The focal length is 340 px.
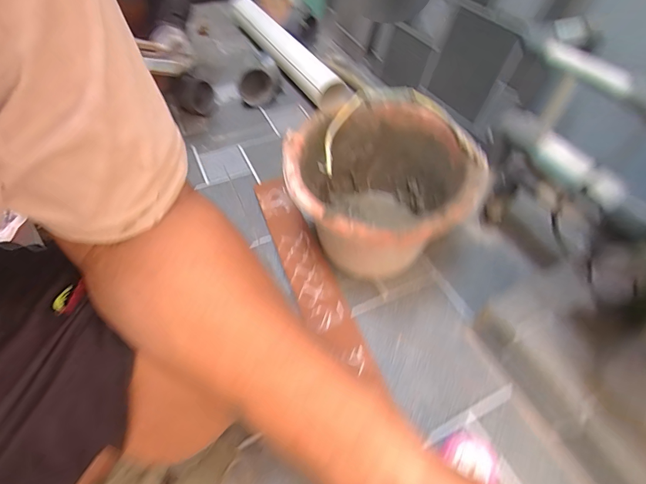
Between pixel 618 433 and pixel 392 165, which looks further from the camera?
pixel 392 165

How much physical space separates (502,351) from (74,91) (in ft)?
1.815

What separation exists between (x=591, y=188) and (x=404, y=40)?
0.686 metres

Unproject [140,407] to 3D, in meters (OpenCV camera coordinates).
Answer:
(-0.134, 0.122, 0.250)

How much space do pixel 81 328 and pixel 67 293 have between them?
0.119ft

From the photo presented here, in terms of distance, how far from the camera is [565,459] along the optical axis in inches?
16.79

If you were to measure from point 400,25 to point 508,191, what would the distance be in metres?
0.583

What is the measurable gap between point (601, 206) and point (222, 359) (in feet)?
1.650

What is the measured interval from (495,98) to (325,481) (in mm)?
846

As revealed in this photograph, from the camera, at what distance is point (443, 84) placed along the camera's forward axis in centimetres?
92.2

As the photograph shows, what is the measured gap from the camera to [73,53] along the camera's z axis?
0.528ft

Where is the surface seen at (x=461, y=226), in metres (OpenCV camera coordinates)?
(0.276, -0.031, 0.675)

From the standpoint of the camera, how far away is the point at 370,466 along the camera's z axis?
0.192 m

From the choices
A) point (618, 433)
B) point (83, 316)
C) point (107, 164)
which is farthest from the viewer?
point (618, 433)

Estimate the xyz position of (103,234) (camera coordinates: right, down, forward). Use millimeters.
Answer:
(-145, -5, 224)

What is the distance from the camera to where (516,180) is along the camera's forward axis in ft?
1.848

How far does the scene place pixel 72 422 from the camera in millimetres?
239

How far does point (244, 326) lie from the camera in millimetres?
220

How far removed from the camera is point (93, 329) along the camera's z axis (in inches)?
10.08

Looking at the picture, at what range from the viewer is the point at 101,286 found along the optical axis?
23.5 centimetres

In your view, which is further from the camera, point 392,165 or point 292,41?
point 292,41

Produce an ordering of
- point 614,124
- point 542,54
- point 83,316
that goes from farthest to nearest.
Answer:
point 542,54, point 614,124, point 83,316
